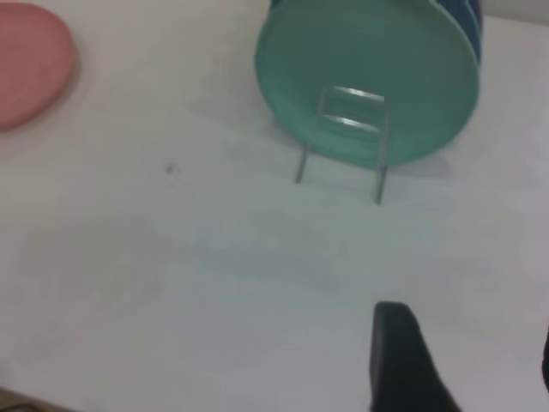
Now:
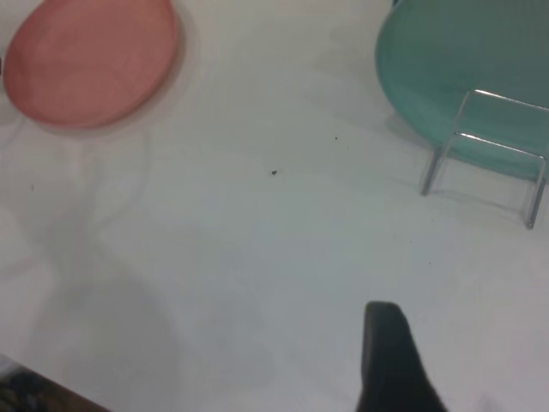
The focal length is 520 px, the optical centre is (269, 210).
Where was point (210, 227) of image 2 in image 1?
[110, 215]
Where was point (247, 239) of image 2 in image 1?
[146, 224]
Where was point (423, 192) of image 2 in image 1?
[297, 181]
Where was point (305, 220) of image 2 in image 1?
[199, 205]
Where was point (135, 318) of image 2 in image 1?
[35, 300]
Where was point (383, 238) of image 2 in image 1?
[267, 216]
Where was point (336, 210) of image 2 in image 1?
[226, 197]
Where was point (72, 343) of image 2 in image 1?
out of view
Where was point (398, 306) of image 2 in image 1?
[281, 269]
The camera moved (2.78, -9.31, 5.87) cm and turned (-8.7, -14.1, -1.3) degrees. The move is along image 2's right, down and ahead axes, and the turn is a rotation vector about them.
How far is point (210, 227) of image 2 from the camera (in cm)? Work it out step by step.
Same point in image 1: (110, 215)
Lens distortion: small
With the camera's turn undone = (110, 215) rotated by (8.7, 14.1, 1.3) degrees = (243, 135)
Parallax in y = 135 - 227 = -92 px
Pixels from centre = 135 - 210 = -75 px
Depth = (focal length × move down - pixels from centre × move ahead) / parallax = (520 × (-9.31) - (-75) × 5.87) / (-92) = (-4841.2 - (-440.25)) / (-92) = -4400.95 / (-92) = 47.8 cm
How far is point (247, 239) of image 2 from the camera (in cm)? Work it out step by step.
Same point in image 1: (146, 224)
Lens distortion: small
With the camera's turn undone = (146, 224) rotated by (8.7, 14.1, 1.3) degrees = (277, 144)
Parallax in y = 144 - 239 = -95 px
Pixels from centre = 144 - 210 = -66 px
Depth = (focal length × move down - pixels from centre × move ahead) / parallax = (520 × (-9.31) - (-66) × 5.87) / (-95) = (-4841.2 - (-387.42)) / (-95) = -4453.78 / (-95) = 46.9 cm
